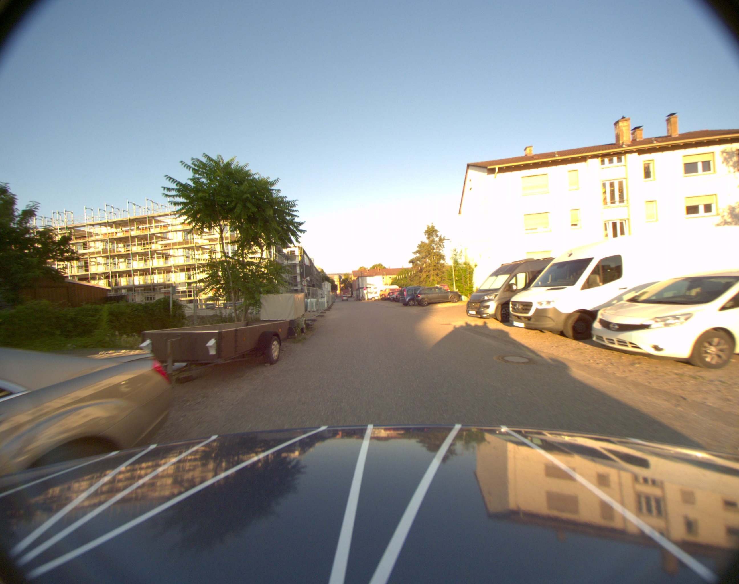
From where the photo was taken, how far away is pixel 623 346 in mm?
4630

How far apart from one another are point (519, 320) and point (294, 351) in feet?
21.5

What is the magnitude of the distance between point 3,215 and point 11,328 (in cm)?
435

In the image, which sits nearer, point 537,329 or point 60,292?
point 537,329

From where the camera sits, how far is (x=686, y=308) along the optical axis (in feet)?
14.6

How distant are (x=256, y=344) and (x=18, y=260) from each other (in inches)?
301

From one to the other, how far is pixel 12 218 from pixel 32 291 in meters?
2.30

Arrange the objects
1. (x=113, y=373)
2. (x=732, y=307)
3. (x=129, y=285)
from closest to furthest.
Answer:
(x=113, y=373)
(x=732, y=307)
(x=129, y=285)

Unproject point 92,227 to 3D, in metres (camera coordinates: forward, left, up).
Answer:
(34.40, 36.92, 8.86)

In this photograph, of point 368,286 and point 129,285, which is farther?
point 368,286

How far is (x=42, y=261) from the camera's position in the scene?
7715 mm

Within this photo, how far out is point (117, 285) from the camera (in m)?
38.1

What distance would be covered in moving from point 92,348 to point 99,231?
44.1 metres

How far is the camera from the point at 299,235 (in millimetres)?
10853

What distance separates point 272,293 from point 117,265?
44.7 m

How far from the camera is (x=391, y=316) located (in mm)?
16633

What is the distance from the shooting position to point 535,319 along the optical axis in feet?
22.3

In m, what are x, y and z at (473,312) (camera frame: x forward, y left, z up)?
(11.25, -4.45, -0.77)

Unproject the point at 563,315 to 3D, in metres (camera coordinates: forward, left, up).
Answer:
(6.41, -4.76, -0.50)

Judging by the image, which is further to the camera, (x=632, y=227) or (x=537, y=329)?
(x=632, y=227)

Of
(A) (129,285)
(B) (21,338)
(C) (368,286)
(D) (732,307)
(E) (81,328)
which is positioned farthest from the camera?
(C) (368,286)

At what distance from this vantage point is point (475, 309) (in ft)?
36.4

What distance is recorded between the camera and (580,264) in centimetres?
696
